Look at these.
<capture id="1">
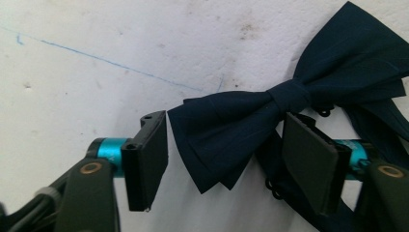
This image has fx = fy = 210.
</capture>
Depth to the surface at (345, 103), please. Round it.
approx. 10 centimetres
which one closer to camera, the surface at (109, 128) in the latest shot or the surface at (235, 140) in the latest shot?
the surface at (235, 140) in the latest shot
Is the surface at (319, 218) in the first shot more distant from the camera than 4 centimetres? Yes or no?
yes
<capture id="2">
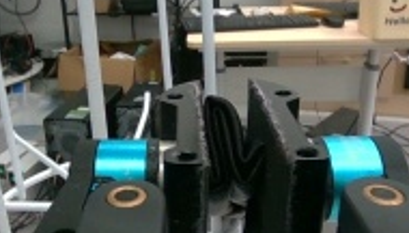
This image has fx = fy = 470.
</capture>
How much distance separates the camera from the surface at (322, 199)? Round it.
approx. 8 centimetres
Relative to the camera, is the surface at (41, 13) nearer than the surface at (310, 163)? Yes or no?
no
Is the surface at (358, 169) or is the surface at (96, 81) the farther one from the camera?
the surface at (96, 81)
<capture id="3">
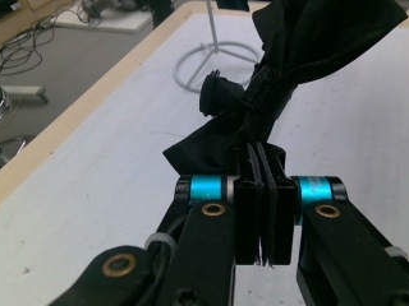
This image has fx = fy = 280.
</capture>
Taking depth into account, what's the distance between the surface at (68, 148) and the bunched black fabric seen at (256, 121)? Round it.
approx. 33 centimetres
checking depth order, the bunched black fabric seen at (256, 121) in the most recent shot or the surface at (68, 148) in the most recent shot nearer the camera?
the bunched black fabric seen at (256, 121) in the most recent shot
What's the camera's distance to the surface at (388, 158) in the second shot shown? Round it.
approx. 8 centimetres
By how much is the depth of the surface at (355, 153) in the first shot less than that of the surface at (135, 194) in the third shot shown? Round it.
23 centimetres
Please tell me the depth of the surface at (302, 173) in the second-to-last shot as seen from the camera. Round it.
approx. 8 centimetres
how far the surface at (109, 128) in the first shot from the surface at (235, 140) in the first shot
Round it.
approx. 8 centimetres
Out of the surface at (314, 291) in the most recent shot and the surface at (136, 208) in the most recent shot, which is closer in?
the surface at (314, 291) in the most recent shot
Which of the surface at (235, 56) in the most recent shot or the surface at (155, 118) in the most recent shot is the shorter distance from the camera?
the surface at (155, 118) in the most recent shot
